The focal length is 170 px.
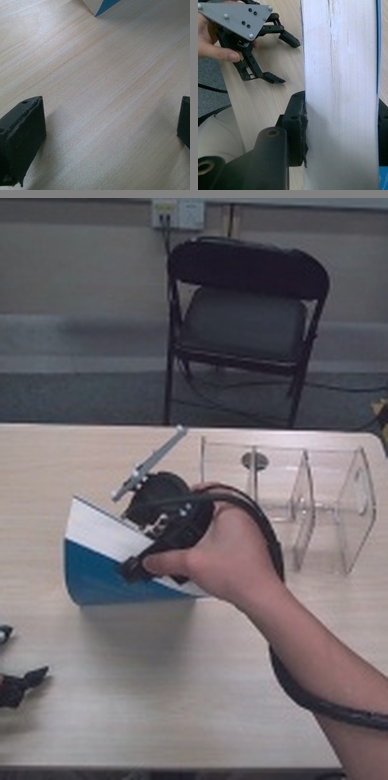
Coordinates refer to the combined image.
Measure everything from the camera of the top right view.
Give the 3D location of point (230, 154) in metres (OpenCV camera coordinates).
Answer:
(-0.137, 0.134, 0.408)

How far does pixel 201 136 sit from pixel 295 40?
0.31 m

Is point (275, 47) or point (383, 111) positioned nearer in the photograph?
point (383, 111)

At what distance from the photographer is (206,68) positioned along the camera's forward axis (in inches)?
49.55

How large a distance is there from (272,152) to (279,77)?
262 millimetres

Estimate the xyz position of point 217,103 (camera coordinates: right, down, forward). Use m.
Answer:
(-0.474, 0.053, 1.171)

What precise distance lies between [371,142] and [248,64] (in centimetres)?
27.4

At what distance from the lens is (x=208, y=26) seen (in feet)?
0.94

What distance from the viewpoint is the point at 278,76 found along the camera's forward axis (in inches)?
13.81

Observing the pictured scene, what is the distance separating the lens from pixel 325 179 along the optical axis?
8.1 centimetres

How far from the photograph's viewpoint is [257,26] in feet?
0.81

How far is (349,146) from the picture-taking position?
0.248ft

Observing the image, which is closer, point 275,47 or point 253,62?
point 253,62

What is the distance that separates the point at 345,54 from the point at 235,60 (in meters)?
0.23

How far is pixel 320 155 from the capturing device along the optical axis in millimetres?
81

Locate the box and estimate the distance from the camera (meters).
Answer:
(341, 79), 0.074 meters

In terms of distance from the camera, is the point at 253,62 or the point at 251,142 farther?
the point at 251,142

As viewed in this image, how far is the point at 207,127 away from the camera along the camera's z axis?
440 mm
